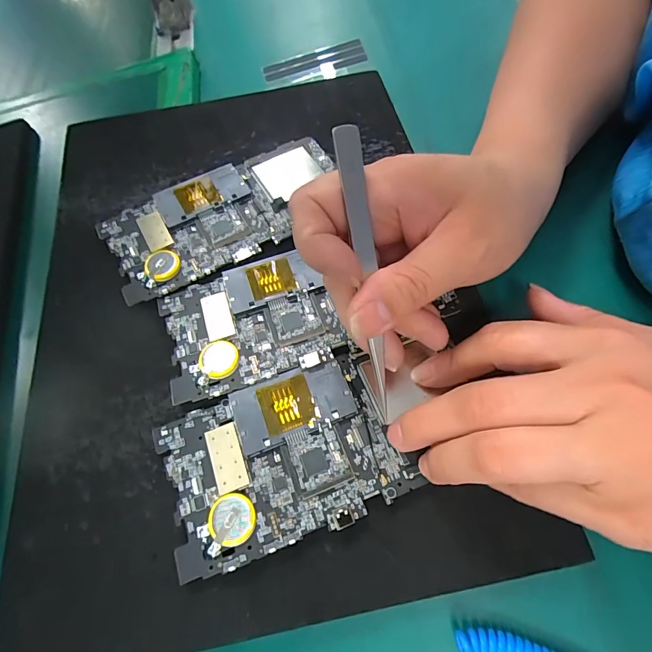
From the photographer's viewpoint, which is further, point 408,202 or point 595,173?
point 595,173

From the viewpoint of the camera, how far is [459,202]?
156mm

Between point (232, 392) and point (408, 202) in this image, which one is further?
point (232, 392)

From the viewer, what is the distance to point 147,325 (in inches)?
8.77

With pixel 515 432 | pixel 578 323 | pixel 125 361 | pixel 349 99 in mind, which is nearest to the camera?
pixel 515 432

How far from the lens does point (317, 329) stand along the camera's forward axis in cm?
21.2

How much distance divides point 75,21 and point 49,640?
5.366ft

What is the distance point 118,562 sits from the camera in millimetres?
175

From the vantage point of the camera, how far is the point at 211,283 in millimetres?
233

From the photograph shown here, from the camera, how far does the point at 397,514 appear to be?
183mm

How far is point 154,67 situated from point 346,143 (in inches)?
12.64

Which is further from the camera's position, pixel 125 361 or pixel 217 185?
pixel 217 185

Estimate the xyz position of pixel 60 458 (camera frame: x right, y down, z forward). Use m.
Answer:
(-0.131, 0.065, 0.195)

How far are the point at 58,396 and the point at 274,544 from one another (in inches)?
5.46

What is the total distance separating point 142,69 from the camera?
36.8 centimetres

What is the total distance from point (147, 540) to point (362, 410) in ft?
0.376

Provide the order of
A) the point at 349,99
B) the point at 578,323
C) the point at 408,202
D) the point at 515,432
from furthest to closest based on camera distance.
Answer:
1. the point at 349,99
2. the point at 578,323
3. the point at 408,202
4. the point at 515,432

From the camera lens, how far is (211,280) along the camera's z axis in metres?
0.234

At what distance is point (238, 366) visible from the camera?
203 mm

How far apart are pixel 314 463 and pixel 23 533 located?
0.448ft

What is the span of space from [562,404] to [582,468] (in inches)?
0.81

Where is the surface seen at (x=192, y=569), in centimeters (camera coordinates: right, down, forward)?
(-5.6, 10.2, 16.6)

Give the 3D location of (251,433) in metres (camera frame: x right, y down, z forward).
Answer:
(-0.035, 0.051, 0.188)
